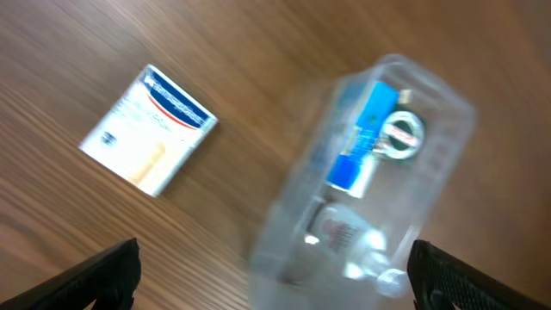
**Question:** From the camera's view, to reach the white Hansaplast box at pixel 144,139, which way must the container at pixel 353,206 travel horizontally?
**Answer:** left

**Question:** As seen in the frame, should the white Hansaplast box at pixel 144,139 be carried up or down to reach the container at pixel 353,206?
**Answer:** down

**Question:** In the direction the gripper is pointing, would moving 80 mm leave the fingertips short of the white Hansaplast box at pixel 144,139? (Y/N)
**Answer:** Y

